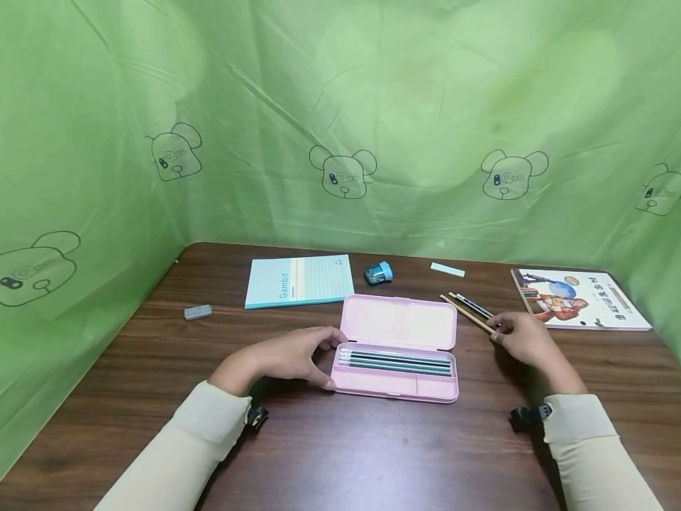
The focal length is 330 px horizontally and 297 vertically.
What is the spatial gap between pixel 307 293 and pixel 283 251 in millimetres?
166

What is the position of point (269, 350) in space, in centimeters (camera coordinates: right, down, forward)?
(-9.3, 14.0, 45.4)

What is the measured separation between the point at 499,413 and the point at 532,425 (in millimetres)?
57

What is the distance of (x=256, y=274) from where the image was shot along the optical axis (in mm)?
717

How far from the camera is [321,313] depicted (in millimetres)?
637

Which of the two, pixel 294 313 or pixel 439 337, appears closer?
pixel 439 337

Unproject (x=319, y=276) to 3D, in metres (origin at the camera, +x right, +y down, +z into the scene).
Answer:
(-0.043, 0.049, 0.710)

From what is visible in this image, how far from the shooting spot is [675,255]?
1.766 feet

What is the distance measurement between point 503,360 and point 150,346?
23.55 inches

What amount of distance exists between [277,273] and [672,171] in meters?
0.80

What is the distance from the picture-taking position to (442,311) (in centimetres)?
56.8

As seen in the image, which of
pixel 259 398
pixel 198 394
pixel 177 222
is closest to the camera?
pixel 198 394

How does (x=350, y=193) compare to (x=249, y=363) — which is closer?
(x=249, y=363)

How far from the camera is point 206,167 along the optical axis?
672 millimetres

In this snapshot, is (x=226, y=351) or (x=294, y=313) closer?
(x=226, y=351)

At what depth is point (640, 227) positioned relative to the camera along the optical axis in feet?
2.10

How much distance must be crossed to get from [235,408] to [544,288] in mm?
626

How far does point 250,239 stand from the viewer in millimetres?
783

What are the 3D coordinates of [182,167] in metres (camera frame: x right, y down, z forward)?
(-0.296, -0.185, 0.667)

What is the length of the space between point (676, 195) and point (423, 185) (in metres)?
0.50

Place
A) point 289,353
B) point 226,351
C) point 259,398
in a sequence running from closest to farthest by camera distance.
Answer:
point 289,353
point 259,398
point 226,351

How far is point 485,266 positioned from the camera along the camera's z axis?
0.76 m

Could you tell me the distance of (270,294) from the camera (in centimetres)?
67.3
